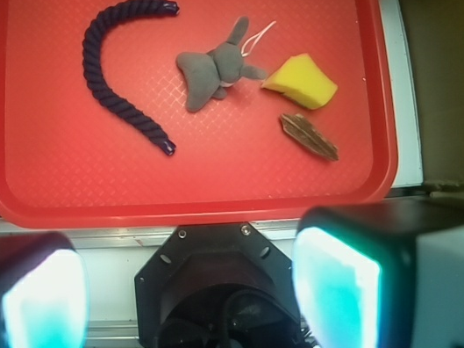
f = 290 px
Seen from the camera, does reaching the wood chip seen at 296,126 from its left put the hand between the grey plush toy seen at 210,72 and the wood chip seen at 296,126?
Yes

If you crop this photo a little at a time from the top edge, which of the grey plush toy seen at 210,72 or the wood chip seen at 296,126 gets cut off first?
The grey plush toy

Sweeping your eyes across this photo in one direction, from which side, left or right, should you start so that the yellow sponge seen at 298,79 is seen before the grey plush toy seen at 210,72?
Right

